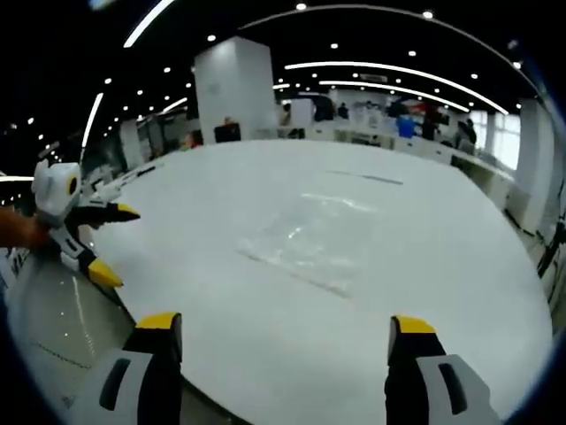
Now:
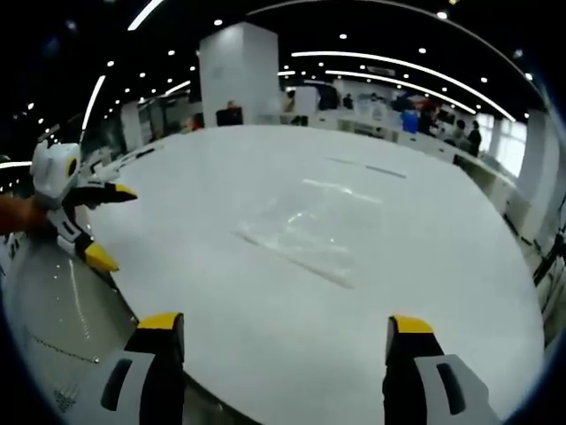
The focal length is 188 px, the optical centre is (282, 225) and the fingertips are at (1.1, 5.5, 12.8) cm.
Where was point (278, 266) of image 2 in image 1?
[279, 281]
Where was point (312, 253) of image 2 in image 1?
[313, 266]
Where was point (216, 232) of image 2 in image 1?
[218, 249]
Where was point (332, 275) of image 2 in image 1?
[332, 287]
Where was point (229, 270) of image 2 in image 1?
[231, 286]
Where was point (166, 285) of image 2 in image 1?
[169, 300]
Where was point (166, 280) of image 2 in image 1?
[169, 295]
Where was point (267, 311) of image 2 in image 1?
[269, 323]
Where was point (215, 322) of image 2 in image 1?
[216, 334]
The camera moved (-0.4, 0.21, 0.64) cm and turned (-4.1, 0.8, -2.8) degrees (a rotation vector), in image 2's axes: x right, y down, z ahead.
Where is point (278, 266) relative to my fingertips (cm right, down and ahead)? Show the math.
Same point in image 1: (279, 281)
Lens distortion: small
With the camera's turn undone = (279, 281) rotated by (4.1, -0.8, 2.8) degrees = (274, 266)
Parallax in x = 274 - 278 = -4 px, too small to triangulate
Depth: about 21.7 cm
Right of the camera: about -0.5 cm
Down from the camera: about 4.9 cm
From the fingertips = (right, down, depth) - fingertips = (-0.5, 4.9, 21.7) - (1.1, 5.5, 12.8) = (-1.6, -0.6, 8.9) cm
Would the fingertips close on that exact spot? no
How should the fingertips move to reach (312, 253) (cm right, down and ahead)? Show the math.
Same point in image 1: (313, 266)
Lens distortion: small
With the camera's turn undone = (313, 266) rotated by (4.1, -0.8, 2.8) degrees = (308, 253)
Parallax in x = 308 - 312 = -4 px, too small to triangulate
Depth: about 23.4 cm
Right of the camera = (x - centre x) * depth / focal length = (312 - 282) * 23.4 / 188 = 3.7 cm
Down from the camera = (y - centre y) * depth / focal length = (253 - 225) * 23.4 / 188 = 3.5 cm
From the fingertips = (right, down, depth) - fingertips = (3.7, 3.5, 23.4) - (1.1, 5.5, 12.8) = (2.6, -2.0, 10.6) cm
Would the fingertips close on that exact spot? no
